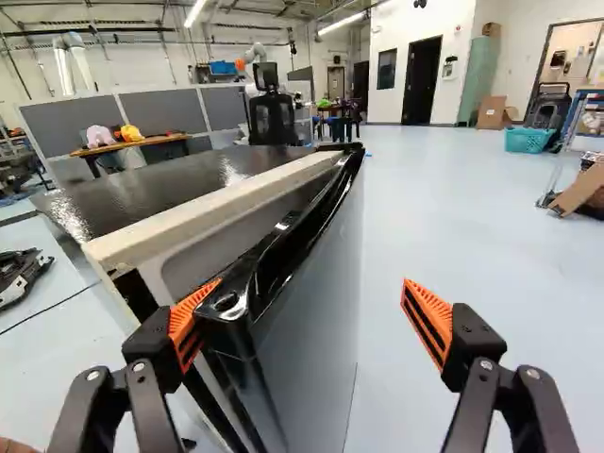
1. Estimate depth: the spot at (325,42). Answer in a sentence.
The spot at (325,42) has a depth from the camera of 7.053 meters.
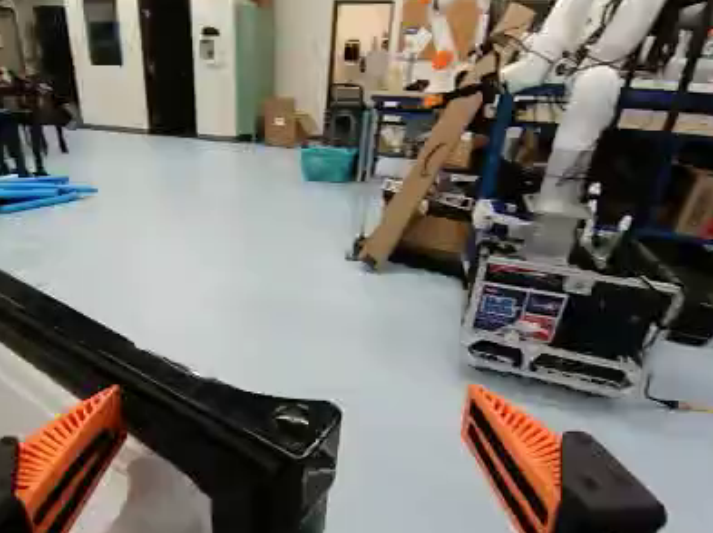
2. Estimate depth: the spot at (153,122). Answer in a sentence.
The spot at (153,122) has a depth from the camera of 6.726 meters.
